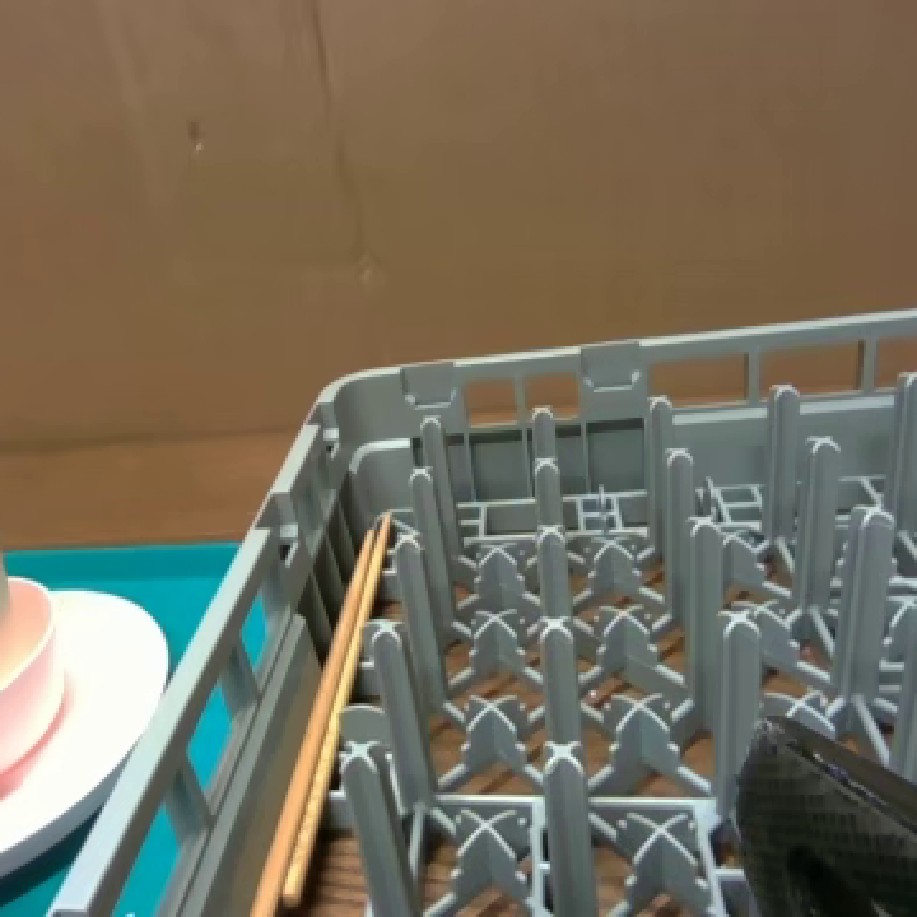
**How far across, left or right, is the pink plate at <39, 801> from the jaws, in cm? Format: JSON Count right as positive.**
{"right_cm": -12.4}

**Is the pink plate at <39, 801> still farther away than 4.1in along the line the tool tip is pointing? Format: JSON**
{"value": true}

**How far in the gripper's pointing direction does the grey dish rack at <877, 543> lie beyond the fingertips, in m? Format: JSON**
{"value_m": 0.167}

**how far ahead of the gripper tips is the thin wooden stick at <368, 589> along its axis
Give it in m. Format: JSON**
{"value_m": 0.267}

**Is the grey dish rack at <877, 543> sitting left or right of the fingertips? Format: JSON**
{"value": "right"}

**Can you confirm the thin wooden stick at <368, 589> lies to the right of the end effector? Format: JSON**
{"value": true}

